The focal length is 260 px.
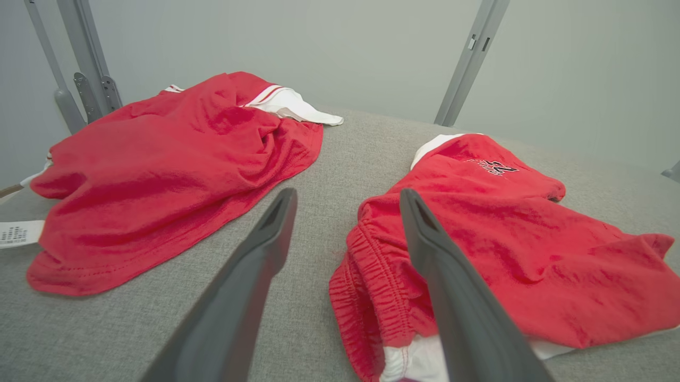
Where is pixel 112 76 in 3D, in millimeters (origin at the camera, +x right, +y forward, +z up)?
(-655, 712, 307)

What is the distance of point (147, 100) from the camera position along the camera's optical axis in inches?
13.80

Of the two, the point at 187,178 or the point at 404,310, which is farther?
the point at 187,178

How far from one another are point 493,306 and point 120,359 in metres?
0.193

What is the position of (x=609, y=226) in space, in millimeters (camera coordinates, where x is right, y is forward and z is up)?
(284, 260, -46)

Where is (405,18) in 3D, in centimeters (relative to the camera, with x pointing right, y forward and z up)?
(16.6, 64.6, 41.7)

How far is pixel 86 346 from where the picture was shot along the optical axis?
139 millimetres

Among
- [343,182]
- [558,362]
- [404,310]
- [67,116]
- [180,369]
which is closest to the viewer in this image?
[180,369]

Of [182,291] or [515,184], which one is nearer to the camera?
[182,291]

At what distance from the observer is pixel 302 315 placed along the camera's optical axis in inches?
6.76

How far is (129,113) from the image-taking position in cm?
33.6

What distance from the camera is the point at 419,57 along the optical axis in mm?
701

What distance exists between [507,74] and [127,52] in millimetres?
1068

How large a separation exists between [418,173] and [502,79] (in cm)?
68.6

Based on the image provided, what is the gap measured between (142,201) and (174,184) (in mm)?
27

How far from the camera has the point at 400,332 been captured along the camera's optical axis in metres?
0.144

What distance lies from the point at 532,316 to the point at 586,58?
0.896 m

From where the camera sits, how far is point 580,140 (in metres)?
0.862

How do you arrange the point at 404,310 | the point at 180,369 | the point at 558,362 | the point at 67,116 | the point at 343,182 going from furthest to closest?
the point at 67,116 → the point at 343,182 → the point at 558,362 → the point at 404,310 → the point at 180,369

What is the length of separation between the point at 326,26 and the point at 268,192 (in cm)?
58.1

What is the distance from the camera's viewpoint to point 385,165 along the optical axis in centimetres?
31.5

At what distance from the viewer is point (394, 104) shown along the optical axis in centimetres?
78.0

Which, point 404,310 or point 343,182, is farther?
point 343,182
